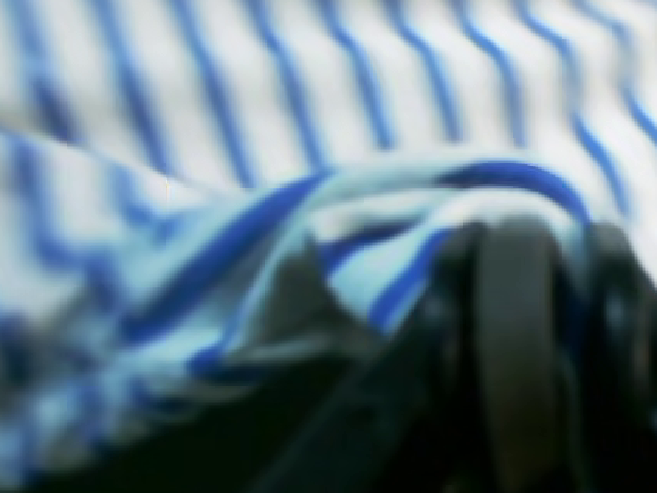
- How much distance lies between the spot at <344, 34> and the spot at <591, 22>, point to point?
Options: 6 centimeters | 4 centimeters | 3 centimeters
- 6 centimeters
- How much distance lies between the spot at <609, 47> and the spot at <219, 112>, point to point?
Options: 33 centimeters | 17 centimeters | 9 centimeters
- 9 centimeters
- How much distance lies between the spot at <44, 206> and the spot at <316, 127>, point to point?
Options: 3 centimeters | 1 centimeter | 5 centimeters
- 5 centimeters
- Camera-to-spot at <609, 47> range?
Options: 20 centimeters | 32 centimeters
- 20 centimeters
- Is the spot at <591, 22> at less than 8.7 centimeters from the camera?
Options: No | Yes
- No
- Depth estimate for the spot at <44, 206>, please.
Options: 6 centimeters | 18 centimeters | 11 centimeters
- 18 centimeters
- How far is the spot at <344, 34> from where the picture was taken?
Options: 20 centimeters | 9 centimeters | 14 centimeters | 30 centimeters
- 20 centimeters
